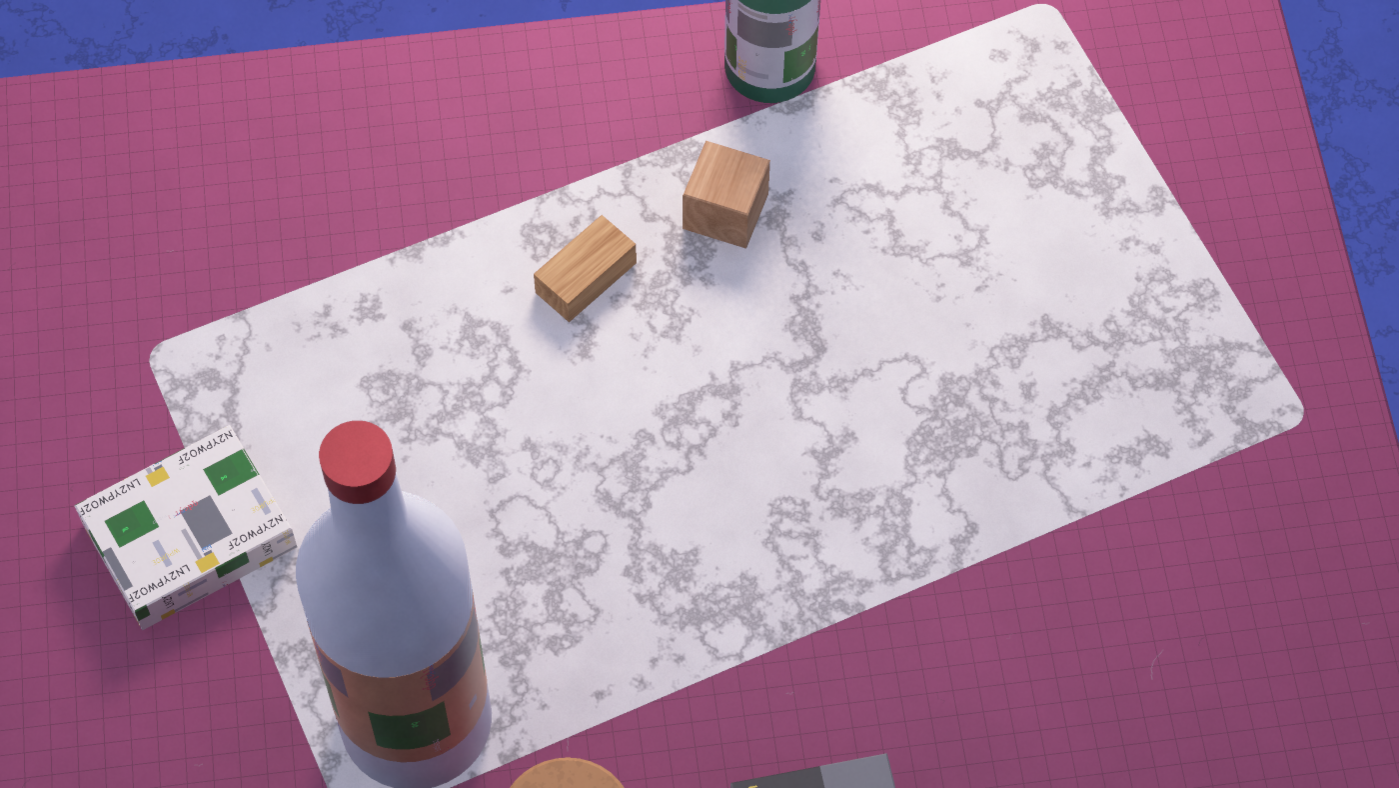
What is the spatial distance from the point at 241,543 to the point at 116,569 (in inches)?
2.50

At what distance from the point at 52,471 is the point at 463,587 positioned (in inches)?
13.04

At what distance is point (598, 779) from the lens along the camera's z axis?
133.3 cm

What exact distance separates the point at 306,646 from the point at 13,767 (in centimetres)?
15.5

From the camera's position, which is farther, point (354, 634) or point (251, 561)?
point (251, 561)

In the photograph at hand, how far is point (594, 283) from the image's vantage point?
154.7 cm

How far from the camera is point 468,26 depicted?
8.020 ft

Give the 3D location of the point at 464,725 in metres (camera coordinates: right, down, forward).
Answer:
(-0.113, 0.159, 1.393)

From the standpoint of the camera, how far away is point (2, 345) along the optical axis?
1.548m

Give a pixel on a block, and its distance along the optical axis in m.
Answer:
[585,268], 1.548 m

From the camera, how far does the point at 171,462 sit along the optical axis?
1490 millimetres

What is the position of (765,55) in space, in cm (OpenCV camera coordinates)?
(3.6, -18.4, 157.9)

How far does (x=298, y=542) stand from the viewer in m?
1.497

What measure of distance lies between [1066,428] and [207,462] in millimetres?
447

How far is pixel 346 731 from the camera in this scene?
139.9cm

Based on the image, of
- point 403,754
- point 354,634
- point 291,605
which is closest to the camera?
point 354,634

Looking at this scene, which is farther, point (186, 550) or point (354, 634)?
point (186, 550)

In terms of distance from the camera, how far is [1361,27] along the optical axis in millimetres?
2449
